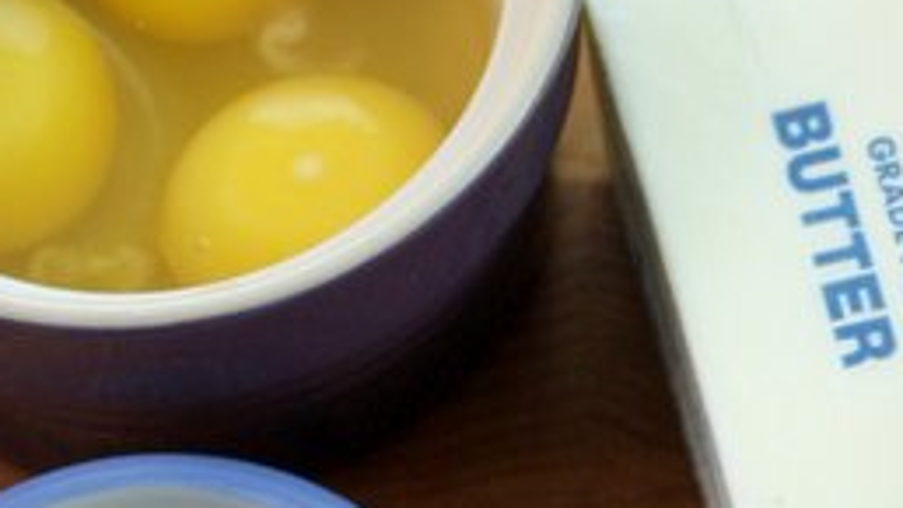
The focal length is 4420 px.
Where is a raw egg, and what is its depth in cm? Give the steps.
Location: (288, 173)
Opposite edges: (159, 239), (418, 103)
Size in the image = √((418 - 159)² + (239 - 103)²) = 293 px
Actual size ≈ 3.2 cm
Depth = focal length × actual size / size in the image = 4420 × 3.2 / 293 = 48.3 cm
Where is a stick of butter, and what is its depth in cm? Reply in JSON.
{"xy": [859, 296], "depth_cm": 47.6}
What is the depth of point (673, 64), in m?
0.483
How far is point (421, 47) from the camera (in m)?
0.496
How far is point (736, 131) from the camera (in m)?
0.481
